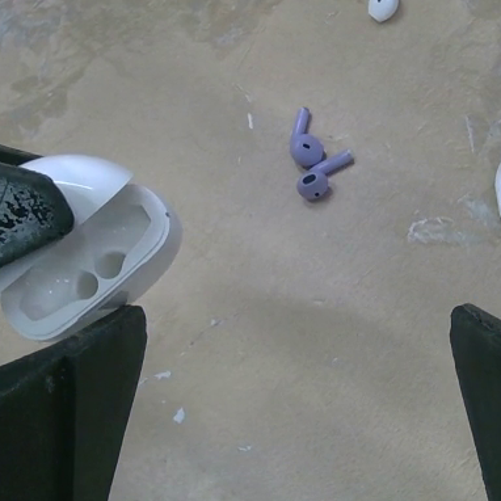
<question>Looking at this frame, how far are the fingertips from the purple earbud at (314, 188)? Give it in cm. Number only.</question>
<answer>11.2</answer>
